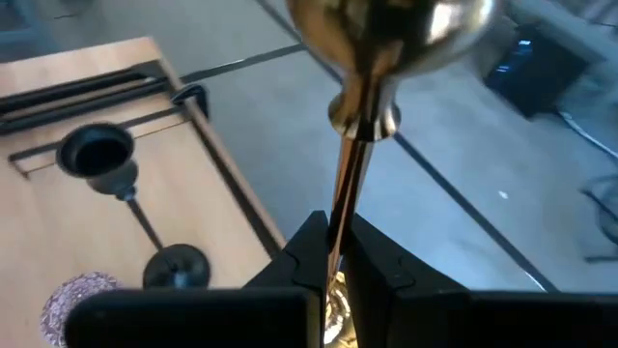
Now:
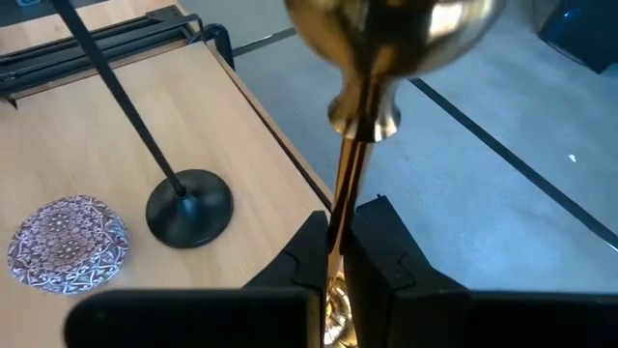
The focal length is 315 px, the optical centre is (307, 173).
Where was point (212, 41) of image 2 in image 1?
[193, 98]
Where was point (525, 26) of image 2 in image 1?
[474, 73]
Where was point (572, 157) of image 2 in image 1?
[503, 194]
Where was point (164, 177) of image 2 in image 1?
[155, 251]
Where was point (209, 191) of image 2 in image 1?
[192, 266]
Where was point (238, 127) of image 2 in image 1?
[215, 206]
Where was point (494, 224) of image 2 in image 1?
[436, 253]
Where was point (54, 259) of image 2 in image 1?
hidden
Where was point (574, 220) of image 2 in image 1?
[502, 252]
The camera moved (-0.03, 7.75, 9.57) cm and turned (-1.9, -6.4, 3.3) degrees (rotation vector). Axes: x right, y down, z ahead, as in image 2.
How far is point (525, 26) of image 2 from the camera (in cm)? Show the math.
Match in image 1: (474, 73)
Lens distortion: small
Without the rotation = (474, 73) rotated by (1.9, 6.4, -3.3) degrees = (518, 43)
Disparity in y = 43 - 26 = 17 px
Pixels from centre = 43 - 173 = -130 px
Depth = (focal length * move down - pixels from centre * move ahead) / disparity = (315 * 7.75 - (-130) * 9.57) / 17 = (2441.25 - (-1244.1)) / 17 = 3685.35 / 17 = 216.8 cm
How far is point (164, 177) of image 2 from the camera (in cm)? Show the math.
Match in image 1: (155, 251)
Lens distortion: small
Without the rotation = (155, 251) rotated by (1.9, 6.4, -3.3) degrees = (201, 244)
Disparity in y = 244 - 177 = 67 px
Pixels from centre = 244 - 173 = 71 px
Depth = (focal length * move down - pixels from centre * move ahead) / disparity = (315 * 7.75 - 71 * 9.57) / 67 = (2441.25 - 679.47) / 67 = 1761.78 / 67 = 26.3 cm
